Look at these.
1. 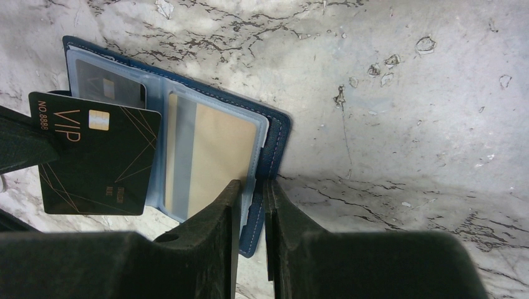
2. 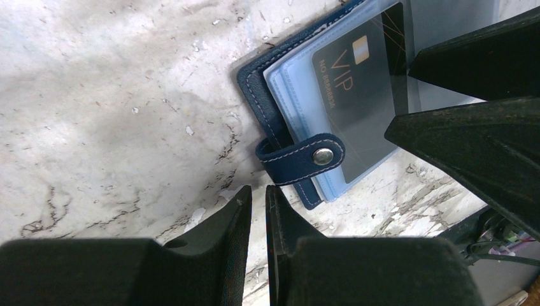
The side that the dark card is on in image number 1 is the left.
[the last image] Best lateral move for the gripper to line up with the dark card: right.
